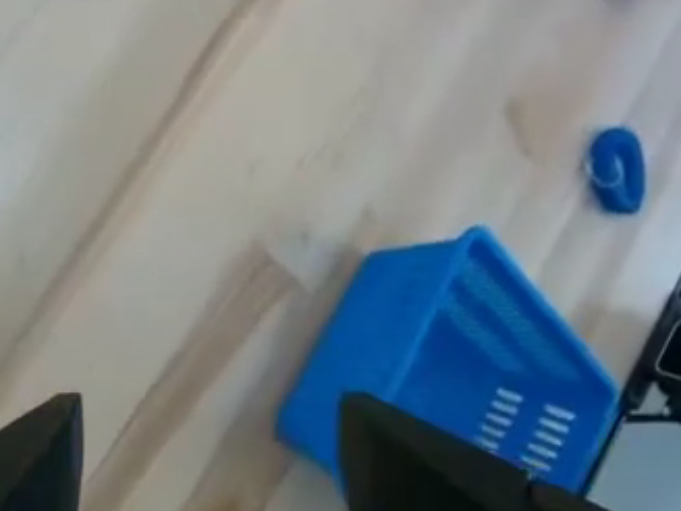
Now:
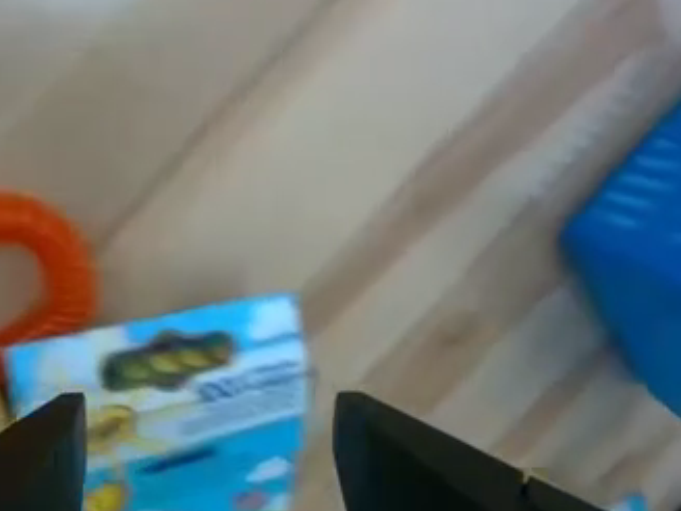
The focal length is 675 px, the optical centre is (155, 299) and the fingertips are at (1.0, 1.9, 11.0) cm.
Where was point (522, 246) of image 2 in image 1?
[248, 439]
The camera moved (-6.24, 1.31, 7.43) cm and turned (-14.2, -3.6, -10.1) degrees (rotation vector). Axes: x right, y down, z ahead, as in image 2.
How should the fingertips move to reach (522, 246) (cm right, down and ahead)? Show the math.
In image 1: (248, 439)
Lens distortion: small
With the camera's turn undone = (248, 439) rotated by (14.2, 3.6, 10.1) degrees = (278, 289)
Disparity in x = 278 - 522 = -244 px
Pixels from centre = 278 - 155 = 123 px
Depth = (focal length × move right - pixels from centre × move ahead) / disparity = (675 × (-6.24) - 123 × 7.43) / (-244) = (-4212 - 913.89) / (-244) = -5125.89 / (-244) = 21.0 cm
Right of the camera = (x - centre x) × depth / focal length = (522 - 155) × 21.0 / 675 = 11.4 cm
Down from the camera = (y - centre y) × depth / focal length = (246 - 299) × 21.0 / 675 = -1.6 cm
From the fingertips = (right, down, depth) - fingertips = (11.4, -1.6, 21.0) - (1.0, 1.9, 11.0) = (10.4, -3.5, 10.0) cm
Would the fingertips close on that exact spot? no
